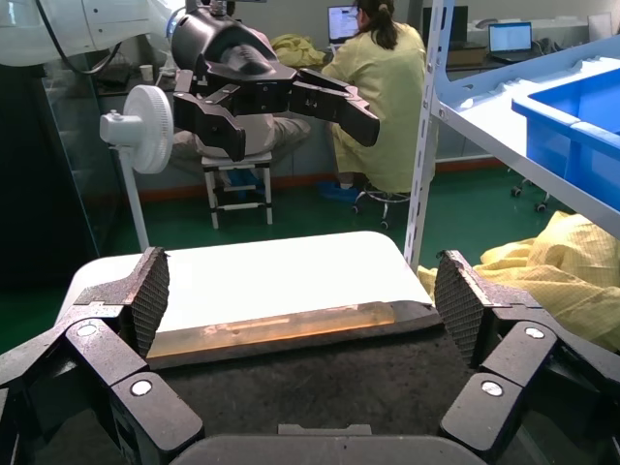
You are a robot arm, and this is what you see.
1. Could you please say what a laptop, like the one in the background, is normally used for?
Computer work
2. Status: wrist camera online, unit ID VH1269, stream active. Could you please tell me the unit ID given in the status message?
The unit ID is VH1269.
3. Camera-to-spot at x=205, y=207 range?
104.8in.
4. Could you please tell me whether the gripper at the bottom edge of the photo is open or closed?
The gripper is open.
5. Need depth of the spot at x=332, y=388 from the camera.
19.7in.
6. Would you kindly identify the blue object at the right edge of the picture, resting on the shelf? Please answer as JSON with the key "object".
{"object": "blue plastic bin"}
